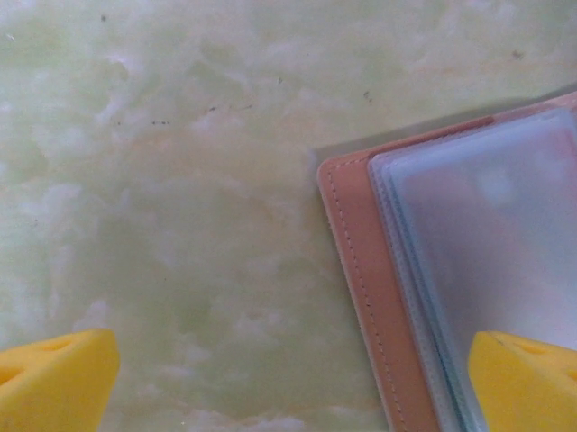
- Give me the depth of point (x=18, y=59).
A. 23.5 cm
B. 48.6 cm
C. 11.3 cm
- C. 11.3 cm
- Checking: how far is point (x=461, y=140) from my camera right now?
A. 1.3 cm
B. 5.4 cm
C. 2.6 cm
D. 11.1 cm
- D. 11.1 cm
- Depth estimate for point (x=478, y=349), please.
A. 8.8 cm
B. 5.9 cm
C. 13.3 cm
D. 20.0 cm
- A. 8.8 cm
